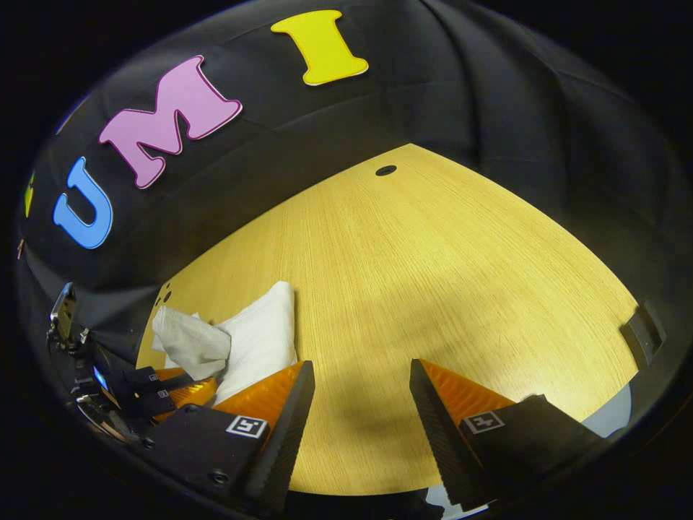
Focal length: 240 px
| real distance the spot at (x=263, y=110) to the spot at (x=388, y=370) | 63.9 centimeters |
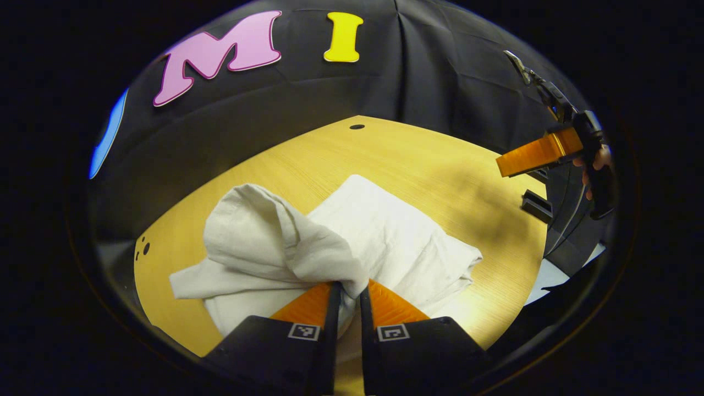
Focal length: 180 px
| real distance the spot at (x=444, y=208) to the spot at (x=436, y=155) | 19.2 centimeters |
